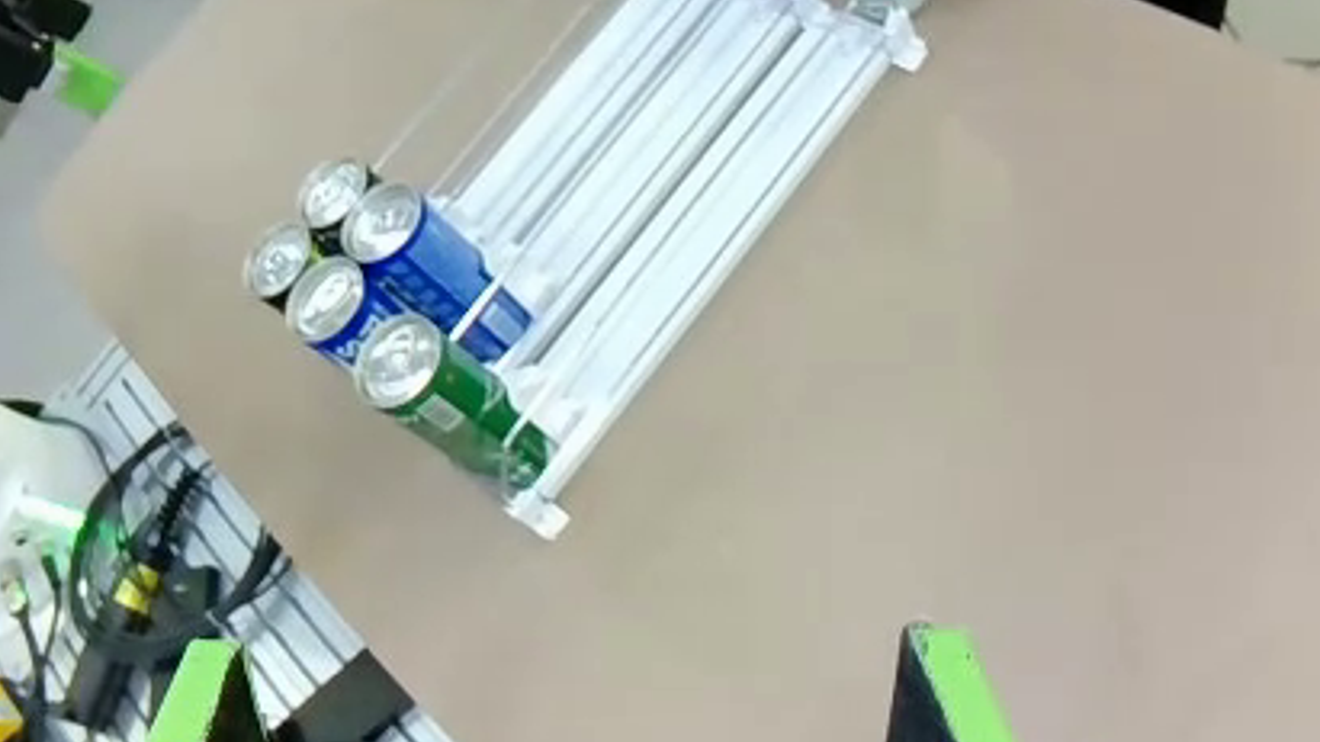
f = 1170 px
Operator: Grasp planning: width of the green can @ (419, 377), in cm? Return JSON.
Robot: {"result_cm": 4.8}
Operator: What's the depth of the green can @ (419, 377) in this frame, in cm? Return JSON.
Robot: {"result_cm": 57.2}
